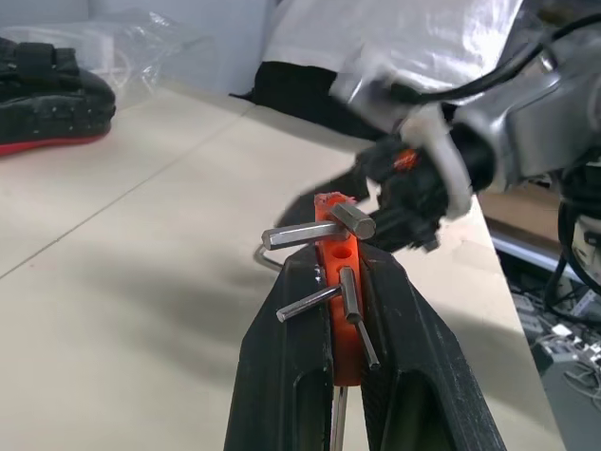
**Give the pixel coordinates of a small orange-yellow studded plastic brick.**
not in this picture

**Between the surface at column 195, row 138 and the red-orange plastic hex key holder seen at column 334, row 280, what's the distance? A rough figure will do. Say it as you would aloud.**
forty-six centimetres

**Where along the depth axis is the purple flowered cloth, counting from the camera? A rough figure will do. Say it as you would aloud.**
purple flowered cloth not found

